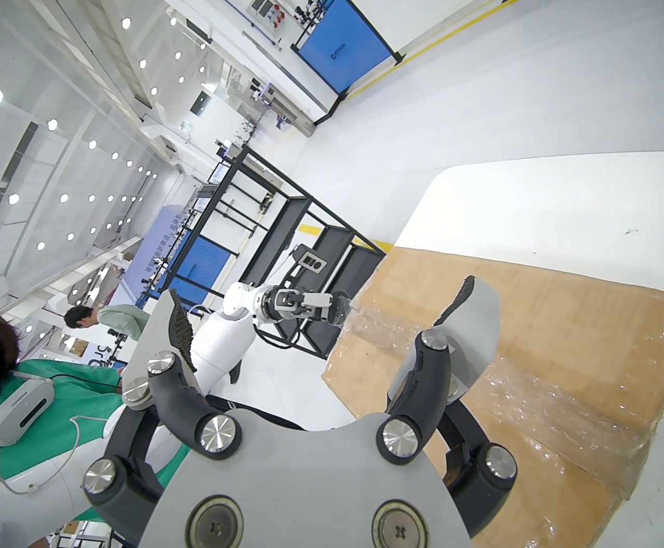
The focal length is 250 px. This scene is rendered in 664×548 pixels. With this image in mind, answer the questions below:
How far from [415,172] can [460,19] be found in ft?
6.08

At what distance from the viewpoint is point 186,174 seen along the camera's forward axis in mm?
5286

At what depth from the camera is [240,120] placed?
17.001 ft

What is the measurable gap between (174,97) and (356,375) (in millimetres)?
6307

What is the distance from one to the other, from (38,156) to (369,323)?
194.05 inches

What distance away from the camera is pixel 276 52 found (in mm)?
3826

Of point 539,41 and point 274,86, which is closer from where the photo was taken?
point 539,41

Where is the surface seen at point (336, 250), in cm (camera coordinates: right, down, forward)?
(13.6, -11.4, 164.0)

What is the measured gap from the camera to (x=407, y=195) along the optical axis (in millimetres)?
1796

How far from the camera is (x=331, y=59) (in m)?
3.60

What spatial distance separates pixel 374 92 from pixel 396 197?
2.18 m

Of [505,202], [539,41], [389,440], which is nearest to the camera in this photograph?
[389,440]

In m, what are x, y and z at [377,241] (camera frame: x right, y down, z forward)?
(0.460, -0.195, 1.845)

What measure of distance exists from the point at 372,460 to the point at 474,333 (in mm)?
49

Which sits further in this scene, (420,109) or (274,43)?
(274,43)

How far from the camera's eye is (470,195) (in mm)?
513

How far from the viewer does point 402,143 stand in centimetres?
214.6

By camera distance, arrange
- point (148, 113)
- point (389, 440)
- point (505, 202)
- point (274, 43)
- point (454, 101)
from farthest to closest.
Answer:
point (148, 113), point (274, 43), point (454, 101), point (505, 202), point (389, 440)

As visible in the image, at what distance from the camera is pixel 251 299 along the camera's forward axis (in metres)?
0.51

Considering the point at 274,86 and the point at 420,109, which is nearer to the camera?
the point at 420,109

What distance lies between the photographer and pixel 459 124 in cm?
166.5

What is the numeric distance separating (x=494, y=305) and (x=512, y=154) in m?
1.64

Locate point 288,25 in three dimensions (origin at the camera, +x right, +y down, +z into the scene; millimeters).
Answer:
(-394, -3863, 3733)
